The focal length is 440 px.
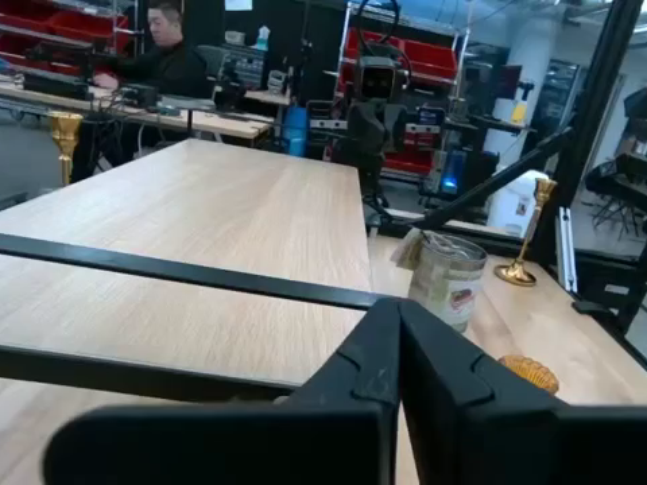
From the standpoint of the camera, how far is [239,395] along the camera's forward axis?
0.477 ft

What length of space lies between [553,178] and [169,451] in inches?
31.80

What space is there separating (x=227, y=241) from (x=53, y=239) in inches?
3.23

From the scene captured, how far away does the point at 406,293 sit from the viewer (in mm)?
574

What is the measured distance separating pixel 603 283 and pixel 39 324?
87.8cm

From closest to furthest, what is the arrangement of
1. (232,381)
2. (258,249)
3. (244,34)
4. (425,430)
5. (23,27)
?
(425,430) → (232,381) → (258,249) → (23,27) → (244,34)

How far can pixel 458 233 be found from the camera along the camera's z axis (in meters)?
0.814

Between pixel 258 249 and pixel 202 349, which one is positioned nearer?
pixel 202 349

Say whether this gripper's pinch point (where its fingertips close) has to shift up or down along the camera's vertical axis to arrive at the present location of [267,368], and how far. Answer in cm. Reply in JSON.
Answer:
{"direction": "down", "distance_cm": 2.3}

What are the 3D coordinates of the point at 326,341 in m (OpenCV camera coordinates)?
(0.002, 0.038, 0.167)

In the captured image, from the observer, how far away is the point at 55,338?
151mm

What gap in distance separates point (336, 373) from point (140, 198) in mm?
264

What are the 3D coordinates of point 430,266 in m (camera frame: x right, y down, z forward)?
(0.119, 0.026, 0.476)

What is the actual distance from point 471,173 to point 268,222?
5081 mm

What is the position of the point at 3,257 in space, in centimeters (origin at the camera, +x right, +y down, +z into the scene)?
(-13.3, 0.7, 19.2)

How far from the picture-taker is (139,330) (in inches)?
6.35

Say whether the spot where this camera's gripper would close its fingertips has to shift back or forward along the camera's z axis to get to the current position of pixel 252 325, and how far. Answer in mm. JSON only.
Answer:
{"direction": "forward", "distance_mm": 64}

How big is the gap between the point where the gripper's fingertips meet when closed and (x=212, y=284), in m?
0.112

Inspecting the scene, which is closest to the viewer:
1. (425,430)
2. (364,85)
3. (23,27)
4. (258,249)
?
(425,430)

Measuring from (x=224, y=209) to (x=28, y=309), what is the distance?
0.150 m

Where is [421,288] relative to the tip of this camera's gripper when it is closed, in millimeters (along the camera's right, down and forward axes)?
(93, 33, 383)

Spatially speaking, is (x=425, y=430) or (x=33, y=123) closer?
(x=425, y=430)

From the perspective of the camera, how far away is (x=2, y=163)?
3.160 m

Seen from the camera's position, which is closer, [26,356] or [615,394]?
[26,356]

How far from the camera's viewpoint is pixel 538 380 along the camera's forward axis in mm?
259

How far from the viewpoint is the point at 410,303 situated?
3.92 inches

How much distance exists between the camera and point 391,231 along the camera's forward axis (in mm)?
794
